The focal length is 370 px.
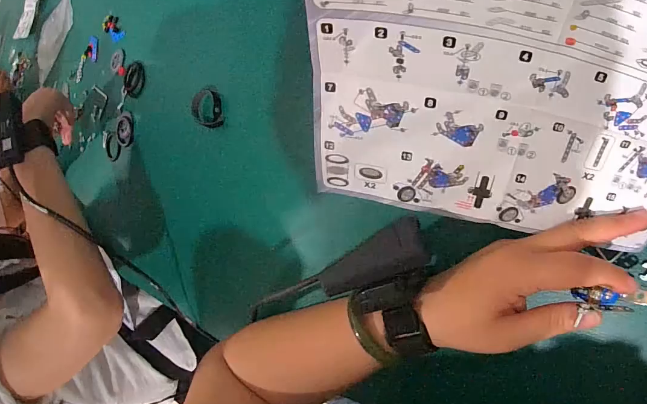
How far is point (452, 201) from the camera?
8.52 inches

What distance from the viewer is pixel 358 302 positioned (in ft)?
0.76

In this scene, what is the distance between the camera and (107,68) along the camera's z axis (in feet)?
1.45

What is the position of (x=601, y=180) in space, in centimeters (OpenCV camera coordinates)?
(15.8, -0.9, 17.0)

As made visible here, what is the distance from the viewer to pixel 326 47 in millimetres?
172

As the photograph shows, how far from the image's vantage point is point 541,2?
11.5 cm

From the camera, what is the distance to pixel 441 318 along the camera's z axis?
8.18 inches

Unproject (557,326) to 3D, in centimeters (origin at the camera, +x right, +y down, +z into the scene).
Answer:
(12.6, 7.6, 17.2)

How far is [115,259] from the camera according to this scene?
43.4 cm

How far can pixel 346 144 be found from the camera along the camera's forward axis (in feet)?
0.70

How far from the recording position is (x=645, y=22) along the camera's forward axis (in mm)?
97
